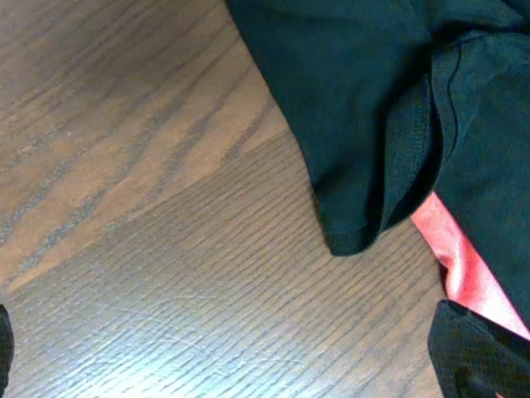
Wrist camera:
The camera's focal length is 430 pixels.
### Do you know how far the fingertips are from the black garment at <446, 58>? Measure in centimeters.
21.7 cm

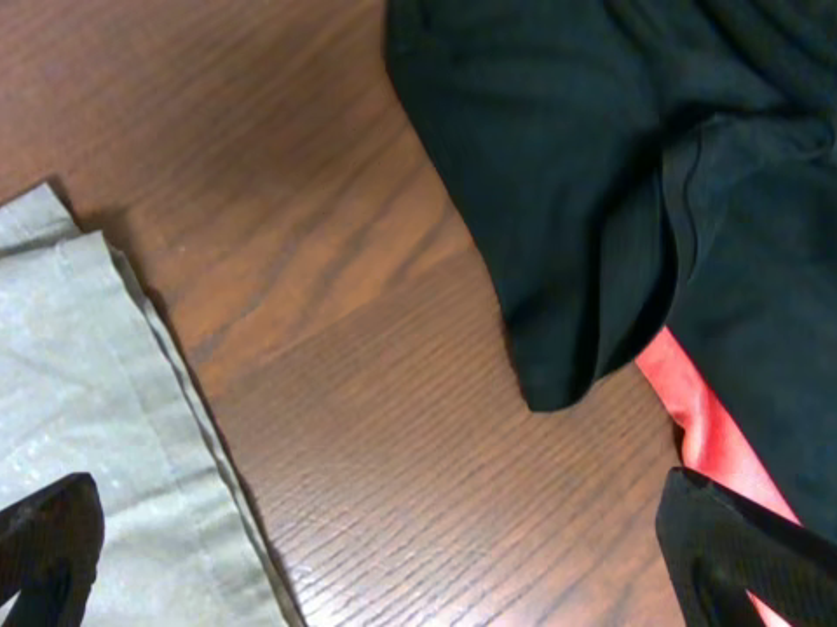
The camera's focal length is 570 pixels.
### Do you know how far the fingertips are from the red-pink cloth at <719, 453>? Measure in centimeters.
22.0 cm

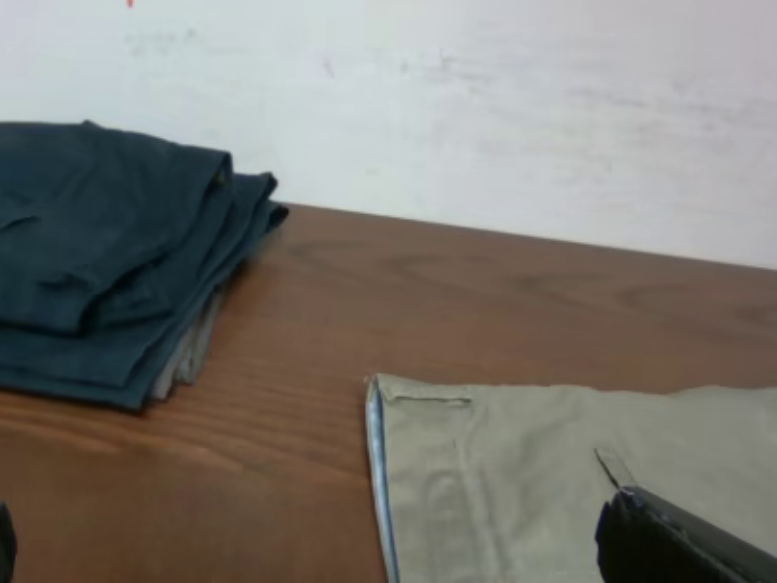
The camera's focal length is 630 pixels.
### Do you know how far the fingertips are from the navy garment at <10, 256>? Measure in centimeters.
31.7 cm

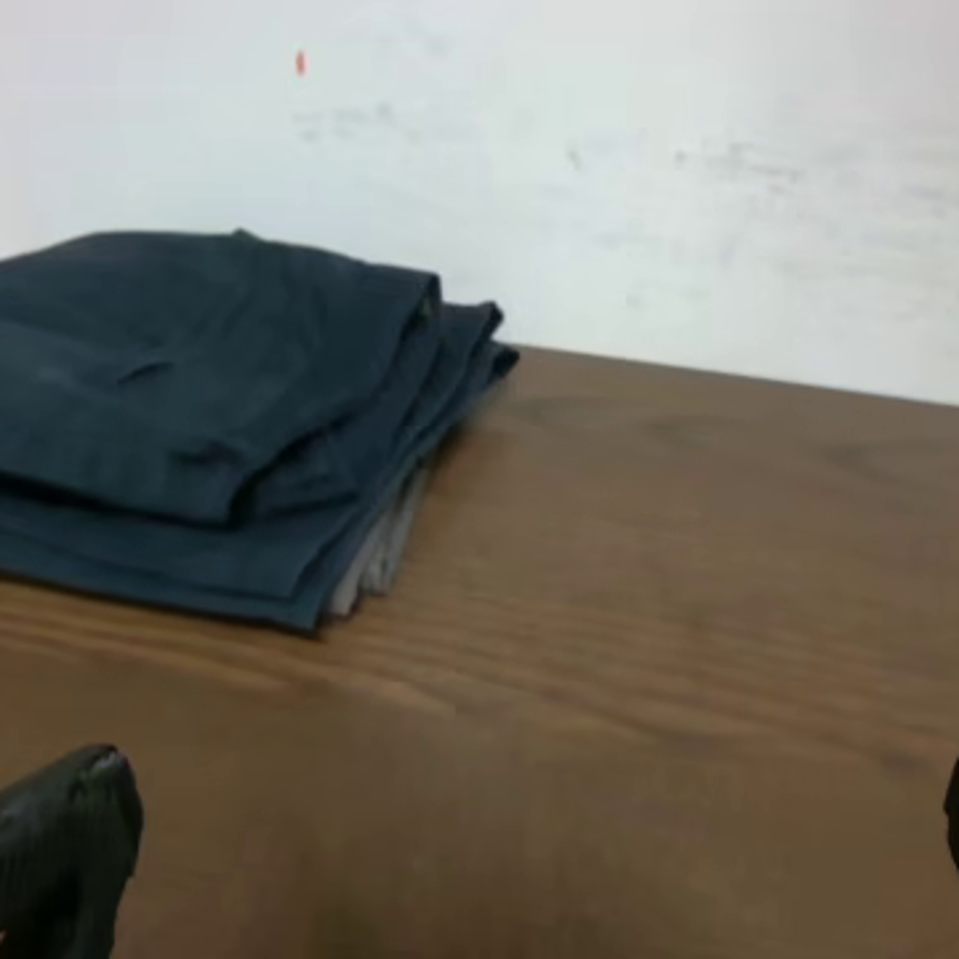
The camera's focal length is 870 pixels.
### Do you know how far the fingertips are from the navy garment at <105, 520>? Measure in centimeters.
30.7 cm

